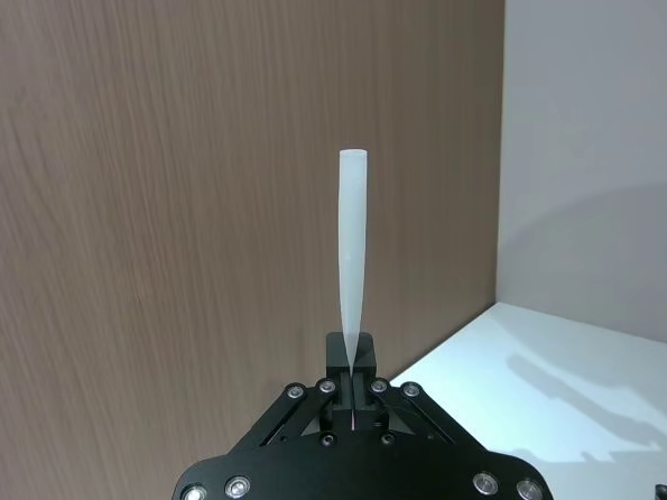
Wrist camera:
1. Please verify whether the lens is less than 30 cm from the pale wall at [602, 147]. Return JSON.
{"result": false}
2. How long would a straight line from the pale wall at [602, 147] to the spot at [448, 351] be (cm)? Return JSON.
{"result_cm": 36.9}
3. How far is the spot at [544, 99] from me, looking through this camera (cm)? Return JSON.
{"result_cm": 66.4}
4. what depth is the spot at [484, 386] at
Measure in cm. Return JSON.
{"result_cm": 57.5}
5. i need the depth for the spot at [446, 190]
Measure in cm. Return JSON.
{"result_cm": 63.8}
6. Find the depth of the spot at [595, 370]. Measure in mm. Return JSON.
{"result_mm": 590}
